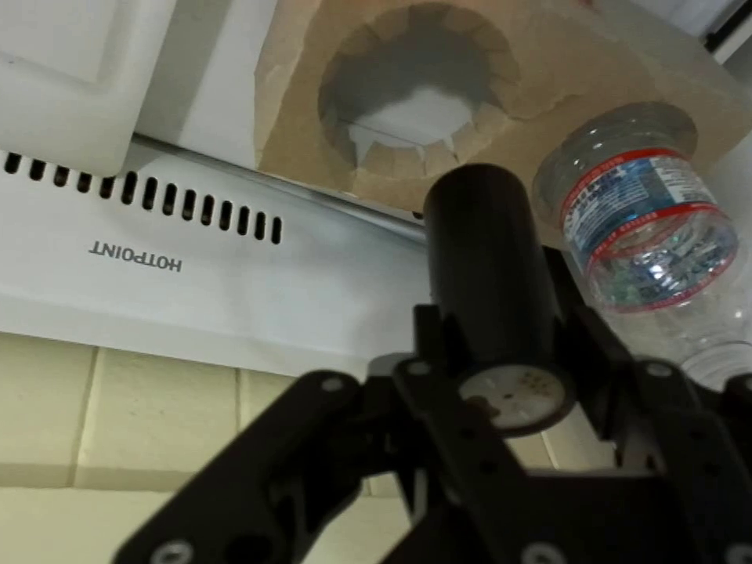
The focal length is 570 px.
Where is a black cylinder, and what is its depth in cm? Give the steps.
Pixel: (490, 283)
Endpoints: (431, 279), (544, 258)
Apparent size = sqrt((544 - 431)^2 + (279 - 258)^2) = 115 px
Real size ≈ 3.5 cm
Depth = focal length * real size / apparent size = 570 * 3.5 / 115 = 17.3 cm
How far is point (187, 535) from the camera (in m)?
0.08
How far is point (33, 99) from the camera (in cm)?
26.7
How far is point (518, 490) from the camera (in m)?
0.08
